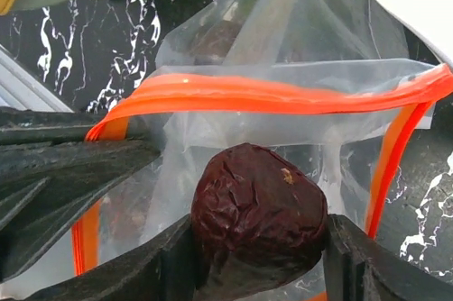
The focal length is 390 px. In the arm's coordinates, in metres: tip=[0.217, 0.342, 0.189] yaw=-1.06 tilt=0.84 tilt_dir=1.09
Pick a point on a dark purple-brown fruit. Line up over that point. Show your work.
Dark purple-brown fruit: pixel (256, 213)
Where the gripper would land: (262, 221)
Error right in the image: about 0.016 m
Error up in the image: about 0.013 m
Image right, in the arm's axes = (cos(yaw), sin(yaw)) = (cos(-1.06), sin(-1.06)) = (0.489, -0.872)
Image up, in the arm's axes = (-sin(yaw), cos(yaw)) = (0.872, 0.489)
Move = error right * image right + error up * image up = 0.016 * (0.489, -0.872) + 0.013 * (0.872, 0.489) = (0.019, -0.008) m
Target = tip + move = (0.217, 0.342) + (0.019, -0.008) = (0.236, 0.334) m
Distance to move = sqrt(0.019^2 + (-0.008)^2) = 0.021 m
Lined up already (within 0.02 m)? 0.021 >= 0.02, so no
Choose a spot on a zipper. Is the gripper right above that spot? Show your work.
Zipper: pixel (262, 93)
Where the gripper would land: (262, 221)
Error right in the image: about 0.013 m
Error up in the image: about 0.048 m
Image right, in the arm's axes = (cos(yaw), sin(yaw)) = (cos(-1.06), sin(-1.06)) = (0.489, -0.872)
Image up, in the arm's axes = (-sin(yaw), cos(yaw)) = (0.872, 0.489)
Move = error right * image right + error up * image up = 0.013 * (0.489, -0.872) + 0.048 * (0.872, 0.489) = (0.048, 0.012) m
Target = tip + move = (0.217, 0.342) + (0.048, 0.012) = (0.265, 0.354) m
Distance to move = sqrt(0.048^2 + 0.012^2) = 0.049 m
Lined up (within 0.02 m)? 0.049 >= 0.02, so no
